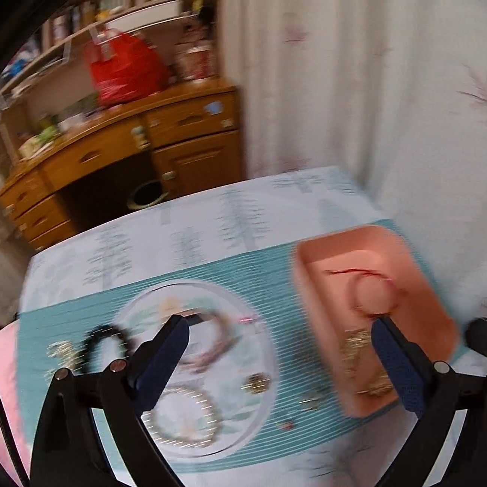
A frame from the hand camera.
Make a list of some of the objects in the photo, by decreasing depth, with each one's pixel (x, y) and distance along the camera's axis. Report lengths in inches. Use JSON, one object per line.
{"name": "teal placemat", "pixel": [262, 278], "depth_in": 10.5}
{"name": "red string bracelet", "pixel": [353, 299], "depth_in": 9.7}
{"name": "pink plastic tray", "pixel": [419, 313], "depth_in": 8.8}
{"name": "black hair tie", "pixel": [99, 333], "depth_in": 8.0}

